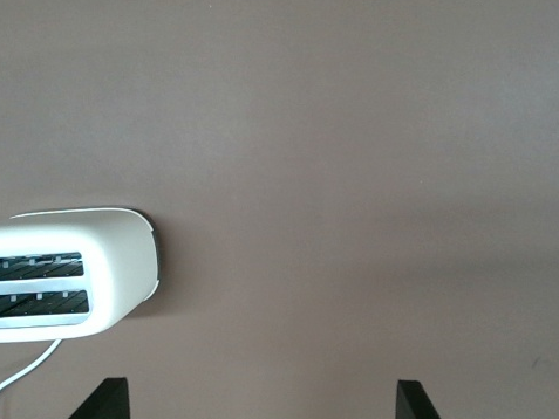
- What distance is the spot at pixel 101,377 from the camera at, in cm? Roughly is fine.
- 66 centimetres
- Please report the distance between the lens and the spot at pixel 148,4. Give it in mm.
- 607 millimetres
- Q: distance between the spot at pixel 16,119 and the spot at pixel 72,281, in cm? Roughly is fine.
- 27 centimetres
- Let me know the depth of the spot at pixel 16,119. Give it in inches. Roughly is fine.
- 25 inches
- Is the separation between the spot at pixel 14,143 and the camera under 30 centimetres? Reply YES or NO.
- NO
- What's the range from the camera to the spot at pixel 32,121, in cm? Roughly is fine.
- 63 centimetres
